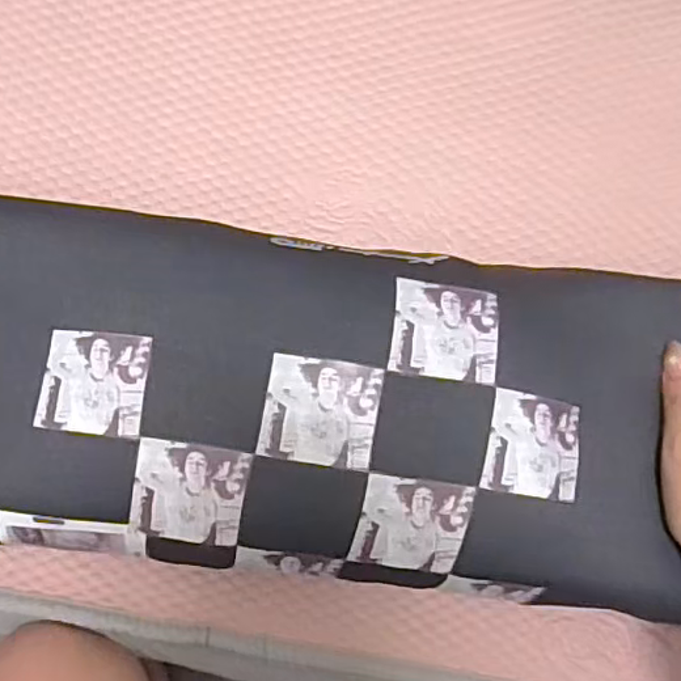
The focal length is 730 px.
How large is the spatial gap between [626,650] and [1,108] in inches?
18.78

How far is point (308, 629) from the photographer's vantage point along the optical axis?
39.8 cm

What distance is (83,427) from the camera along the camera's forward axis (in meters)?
0.323

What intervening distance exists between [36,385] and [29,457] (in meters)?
0.034

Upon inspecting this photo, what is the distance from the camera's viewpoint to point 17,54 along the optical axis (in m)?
0.423

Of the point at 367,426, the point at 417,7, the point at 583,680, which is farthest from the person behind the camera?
the point at 417,7

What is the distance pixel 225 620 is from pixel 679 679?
263 millimetres

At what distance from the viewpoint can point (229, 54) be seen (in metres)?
0.442

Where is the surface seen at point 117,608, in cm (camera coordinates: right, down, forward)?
(-12.3, 14.7, 38.2)

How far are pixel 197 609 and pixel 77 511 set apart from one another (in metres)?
0.105

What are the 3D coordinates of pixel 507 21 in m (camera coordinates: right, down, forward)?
(0.097, -0.188, 0.465)

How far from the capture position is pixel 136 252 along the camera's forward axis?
1.127 ft

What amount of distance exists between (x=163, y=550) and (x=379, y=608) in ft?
0.460

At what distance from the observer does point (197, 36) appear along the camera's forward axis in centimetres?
44.2

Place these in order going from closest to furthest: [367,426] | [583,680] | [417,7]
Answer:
[367,426]
[583,680]
[417,7]

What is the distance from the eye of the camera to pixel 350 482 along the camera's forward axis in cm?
32.7

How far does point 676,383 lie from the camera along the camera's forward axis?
0.409 m

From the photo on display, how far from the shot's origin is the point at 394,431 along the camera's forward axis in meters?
0.331

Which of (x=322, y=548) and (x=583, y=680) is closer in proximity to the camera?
(x=322, y=548)

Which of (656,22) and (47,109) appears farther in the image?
(656,22)

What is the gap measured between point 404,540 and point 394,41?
0.971 feet

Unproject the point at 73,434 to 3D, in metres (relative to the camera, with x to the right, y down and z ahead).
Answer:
(-0.122, 0.043, 0.322)

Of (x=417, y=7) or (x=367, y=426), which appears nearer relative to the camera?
(x=367, y=426)
